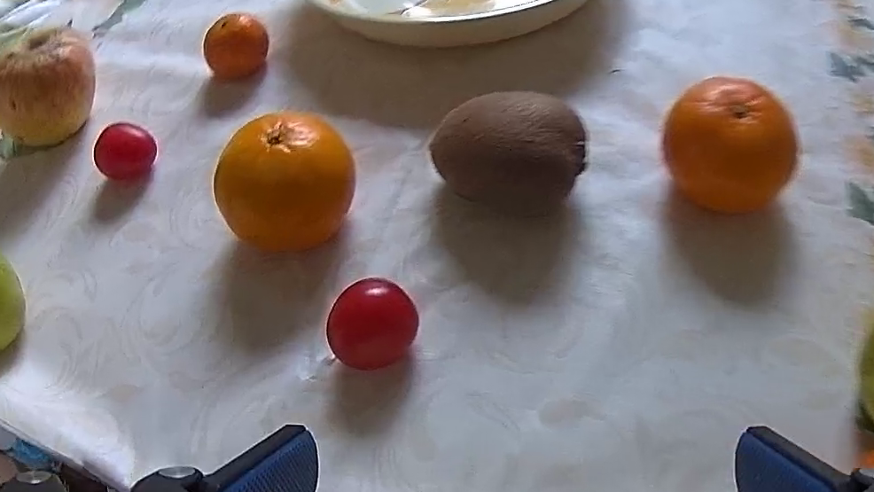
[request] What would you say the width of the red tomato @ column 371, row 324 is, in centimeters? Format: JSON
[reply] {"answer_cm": 3.1}
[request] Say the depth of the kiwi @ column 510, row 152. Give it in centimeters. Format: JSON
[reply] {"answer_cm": 24.1}
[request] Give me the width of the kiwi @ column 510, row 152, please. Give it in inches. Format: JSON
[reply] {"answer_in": 2.4}
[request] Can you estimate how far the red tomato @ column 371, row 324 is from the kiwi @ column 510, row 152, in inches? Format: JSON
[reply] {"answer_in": 3.2}
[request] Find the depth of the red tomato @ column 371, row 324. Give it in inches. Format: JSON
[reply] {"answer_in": 8.5}
